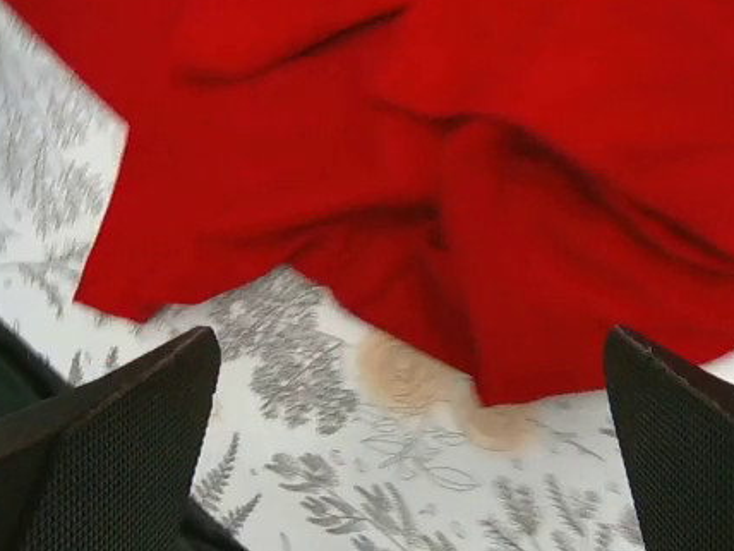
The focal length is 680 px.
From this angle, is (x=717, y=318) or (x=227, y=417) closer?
(x=717, y=318)

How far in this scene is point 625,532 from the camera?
0.253 meters

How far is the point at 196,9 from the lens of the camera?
0.298 metres

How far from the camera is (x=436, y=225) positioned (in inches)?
9.93

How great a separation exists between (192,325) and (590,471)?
0.181 meters

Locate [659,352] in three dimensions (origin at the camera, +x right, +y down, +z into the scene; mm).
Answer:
(55, 14, 123)

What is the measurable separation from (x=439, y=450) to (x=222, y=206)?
0.139m

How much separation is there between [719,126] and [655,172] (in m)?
0.027

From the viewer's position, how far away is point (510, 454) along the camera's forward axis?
0.874 ft

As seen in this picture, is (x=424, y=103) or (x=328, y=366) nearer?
(x=424, y=103)

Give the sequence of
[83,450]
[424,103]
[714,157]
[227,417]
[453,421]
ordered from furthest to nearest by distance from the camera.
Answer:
[227,417] → [453,421] → [424,103] → [714,157] → [83,450]

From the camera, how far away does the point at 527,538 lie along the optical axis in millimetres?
264

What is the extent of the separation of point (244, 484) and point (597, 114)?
212 mm

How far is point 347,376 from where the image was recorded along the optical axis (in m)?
0.287

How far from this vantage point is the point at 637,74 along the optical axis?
0.213 m

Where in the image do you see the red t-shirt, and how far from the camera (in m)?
(518,78), 0.217 m

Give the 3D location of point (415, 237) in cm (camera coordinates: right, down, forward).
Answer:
(1.9, -1.5, 25.9)

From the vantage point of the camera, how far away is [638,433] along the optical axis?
124 mm
